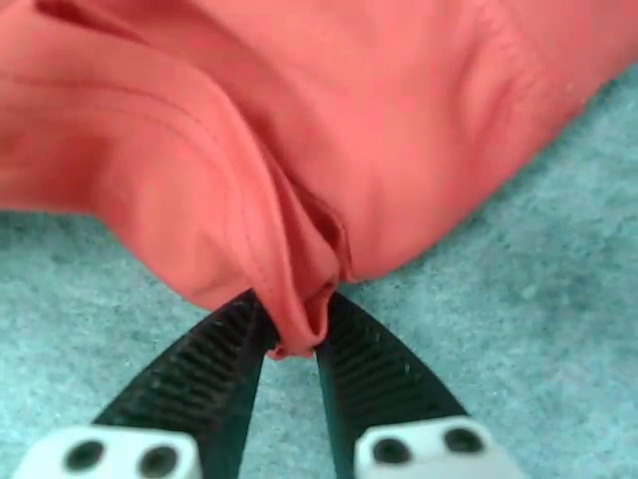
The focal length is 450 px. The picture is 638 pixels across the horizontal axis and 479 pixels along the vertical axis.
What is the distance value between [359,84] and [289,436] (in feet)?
0.360

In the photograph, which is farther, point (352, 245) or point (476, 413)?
point (476, 413)

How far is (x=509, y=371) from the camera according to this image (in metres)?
0.129

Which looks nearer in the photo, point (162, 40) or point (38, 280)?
point (162, 40)

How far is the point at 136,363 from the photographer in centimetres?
14.4

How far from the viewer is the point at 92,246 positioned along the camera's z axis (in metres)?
0.131

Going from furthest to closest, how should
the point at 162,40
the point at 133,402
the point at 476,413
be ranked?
the point at 476,413 > the point at 162,40 > the point at 133,402

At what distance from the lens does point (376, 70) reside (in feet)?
0.336

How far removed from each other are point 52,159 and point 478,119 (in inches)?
4.08

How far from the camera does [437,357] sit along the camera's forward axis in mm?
131

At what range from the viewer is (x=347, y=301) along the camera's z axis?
0.390ft

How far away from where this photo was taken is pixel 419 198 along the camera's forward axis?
0.106 meters

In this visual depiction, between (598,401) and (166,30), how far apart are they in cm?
15.1

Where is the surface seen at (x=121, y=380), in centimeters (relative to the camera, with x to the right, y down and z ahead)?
(-6.2, 4.7, 14.7)

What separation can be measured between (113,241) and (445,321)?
3.80 inches

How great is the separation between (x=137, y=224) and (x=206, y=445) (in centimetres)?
6.4

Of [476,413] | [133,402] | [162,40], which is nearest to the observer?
[133,402]

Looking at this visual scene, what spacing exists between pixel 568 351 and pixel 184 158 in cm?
11.5

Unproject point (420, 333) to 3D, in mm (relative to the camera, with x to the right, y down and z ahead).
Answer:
(30, 28, 129)

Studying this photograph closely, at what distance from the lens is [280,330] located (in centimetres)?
11.8

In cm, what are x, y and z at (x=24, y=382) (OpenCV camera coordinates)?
(-9.7, 5.0, 15.1)

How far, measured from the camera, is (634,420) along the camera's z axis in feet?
0.426

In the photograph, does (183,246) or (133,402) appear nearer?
(133,402)
